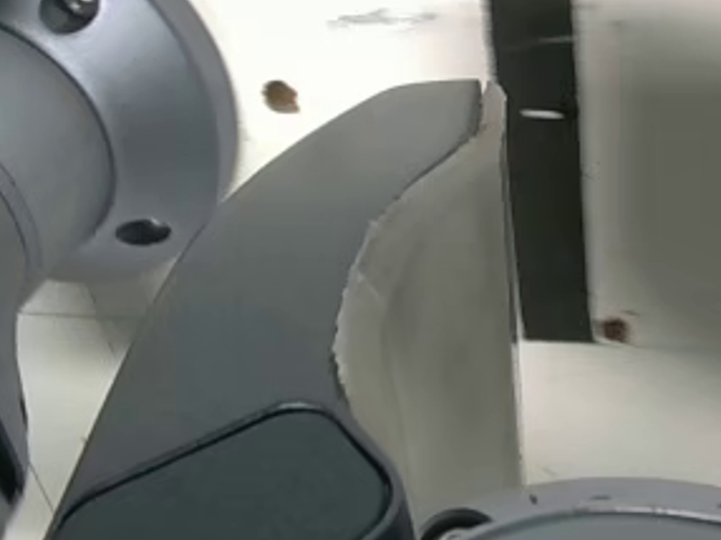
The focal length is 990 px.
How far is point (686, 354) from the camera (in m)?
0.258
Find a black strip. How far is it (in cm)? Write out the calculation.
Pixel: (530, 31)
Opposite edges: (490, 41), (573, 35)
Size in the image = √((573 − 490)² + (41 − 35)²) = 83 px
Real size ≈ 1.8 cm
Depth = focal length × real size / size in the image = 990 × 1.8 / 83 = 21.5 cm
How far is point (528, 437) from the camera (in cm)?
28.3
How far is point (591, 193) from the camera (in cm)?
23.7
